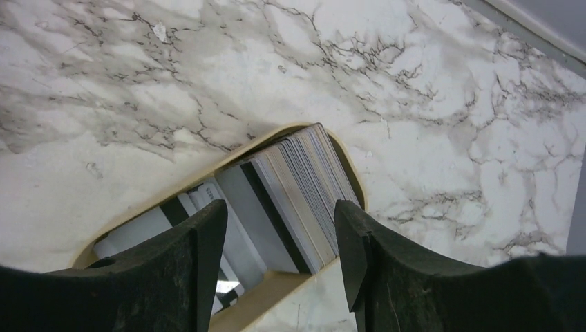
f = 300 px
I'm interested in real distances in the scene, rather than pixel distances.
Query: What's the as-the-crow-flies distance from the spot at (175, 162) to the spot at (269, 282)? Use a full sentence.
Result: The 3D distance between the spot at (175, 162) and the spot at (269, 282) comes to 11.0 cm.
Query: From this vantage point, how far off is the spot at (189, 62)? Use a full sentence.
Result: The z-distance from the camera to the spot at (189, 62) is 21.3 cm.
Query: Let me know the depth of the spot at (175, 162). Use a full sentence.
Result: The range from the camera to the spot at (175, 162) is 21.2 cm.
